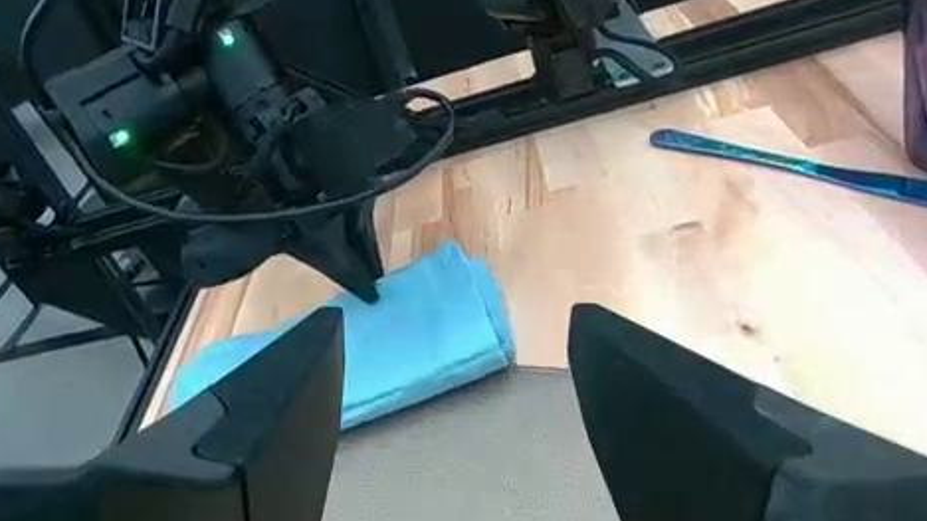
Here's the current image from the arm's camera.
<question>Figure out the distance from the fingertips to the blue knife. Reply in plain English.</question>
<answer>The Euclidean distance from the gripper fingertips to the blue knife is 16.0 in.</answer>
